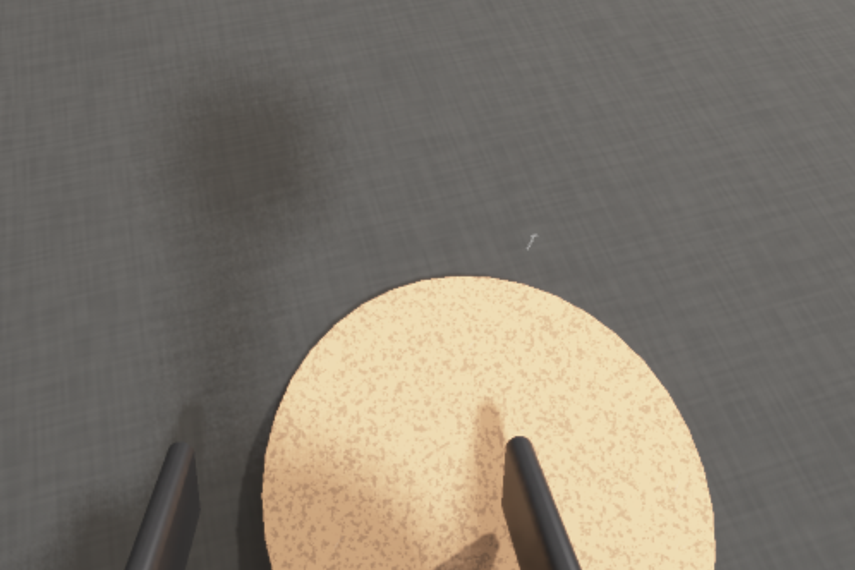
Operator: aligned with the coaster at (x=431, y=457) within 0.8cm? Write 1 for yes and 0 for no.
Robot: 0
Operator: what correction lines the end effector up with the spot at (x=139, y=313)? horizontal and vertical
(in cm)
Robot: left: 5.5cm; up: 1.8cm
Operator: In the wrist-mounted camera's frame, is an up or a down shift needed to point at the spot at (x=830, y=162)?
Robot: up
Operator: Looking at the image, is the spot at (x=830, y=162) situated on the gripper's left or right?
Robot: right
